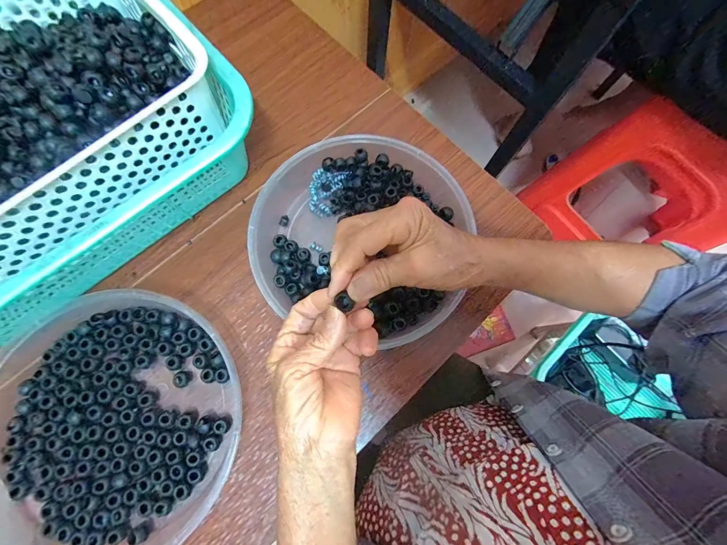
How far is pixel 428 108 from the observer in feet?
3.617

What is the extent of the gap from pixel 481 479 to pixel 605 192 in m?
1.147

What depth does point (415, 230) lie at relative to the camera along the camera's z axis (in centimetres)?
21.1

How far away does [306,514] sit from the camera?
208 millimetres

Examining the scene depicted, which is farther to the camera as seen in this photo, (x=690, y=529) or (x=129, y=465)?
(x=129, y=465)

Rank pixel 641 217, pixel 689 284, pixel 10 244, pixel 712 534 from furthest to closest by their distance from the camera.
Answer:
1. pixel 641 217
2. pixel 10 244
3. pixel 689 284
4. pixel 712 534

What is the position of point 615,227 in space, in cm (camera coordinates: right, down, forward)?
(86.1, -15.3, 106.9)

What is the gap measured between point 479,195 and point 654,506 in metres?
0.307

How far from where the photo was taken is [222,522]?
289mm

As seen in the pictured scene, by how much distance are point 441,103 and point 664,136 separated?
67.2cm

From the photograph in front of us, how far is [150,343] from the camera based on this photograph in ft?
1.032

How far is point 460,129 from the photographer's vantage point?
1.087 metres

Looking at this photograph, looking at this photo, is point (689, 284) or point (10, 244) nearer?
point (689, 284)

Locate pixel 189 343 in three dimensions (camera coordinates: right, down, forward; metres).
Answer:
(-0.175, 0.071, 0.315)

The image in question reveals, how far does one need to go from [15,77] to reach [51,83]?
5.2cm

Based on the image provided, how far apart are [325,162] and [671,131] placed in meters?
0.591

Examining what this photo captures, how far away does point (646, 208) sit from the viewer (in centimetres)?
103.5

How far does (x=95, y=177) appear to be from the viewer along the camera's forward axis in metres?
0.271

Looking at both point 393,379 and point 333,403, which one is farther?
point 393,379

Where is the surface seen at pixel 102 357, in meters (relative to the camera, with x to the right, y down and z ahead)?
(-0.259, 0.085, 0.310)

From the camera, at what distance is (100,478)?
283 mm

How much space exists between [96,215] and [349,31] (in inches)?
25.03

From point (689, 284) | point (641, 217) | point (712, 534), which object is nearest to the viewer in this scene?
point (712, 534)
